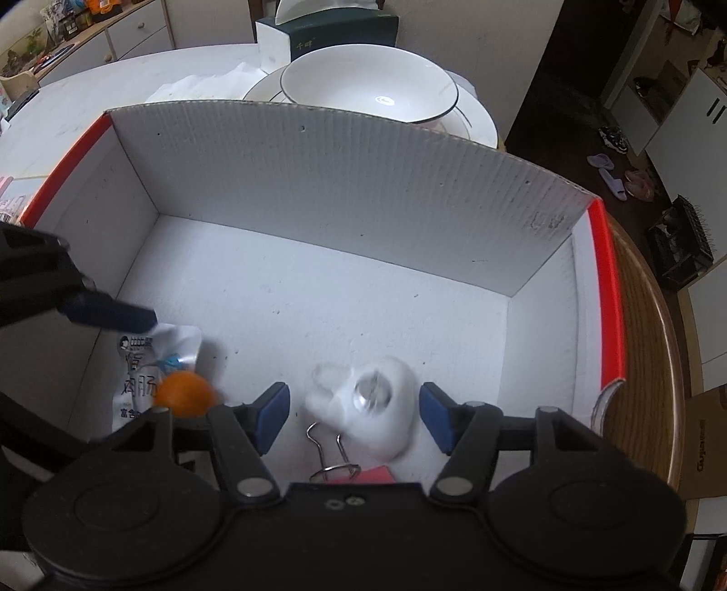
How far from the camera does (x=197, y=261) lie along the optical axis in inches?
8.48

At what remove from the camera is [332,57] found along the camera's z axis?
19.7cm

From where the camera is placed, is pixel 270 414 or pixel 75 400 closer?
pixel 270 414

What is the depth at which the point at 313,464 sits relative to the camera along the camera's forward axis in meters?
0.170

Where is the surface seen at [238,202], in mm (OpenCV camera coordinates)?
(-75, -69, 199)

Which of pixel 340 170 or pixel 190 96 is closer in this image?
pixel 340 170

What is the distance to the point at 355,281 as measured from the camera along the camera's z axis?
0.706ft

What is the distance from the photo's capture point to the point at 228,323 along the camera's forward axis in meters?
0.200

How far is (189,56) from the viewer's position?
1.176 feet

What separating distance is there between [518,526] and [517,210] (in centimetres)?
14.5

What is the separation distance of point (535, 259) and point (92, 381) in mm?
292

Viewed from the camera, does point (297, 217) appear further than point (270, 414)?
Yes

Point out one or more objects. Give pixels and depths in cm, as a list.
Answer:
- white corrugated cardboard box (318, 191): 17.6 cm
- white plastic gadget (382, 409): 14.9 cm

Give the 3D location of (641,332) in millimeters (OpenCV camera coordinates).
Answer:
(236, 18, 205)

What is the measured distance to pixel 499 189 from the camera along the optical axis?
141mm

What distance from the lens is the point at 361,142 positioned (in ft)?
0.461

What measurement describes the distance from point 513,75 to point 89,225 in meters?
1.178

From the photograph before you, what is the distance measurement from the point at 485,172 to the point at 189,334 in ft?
0.570
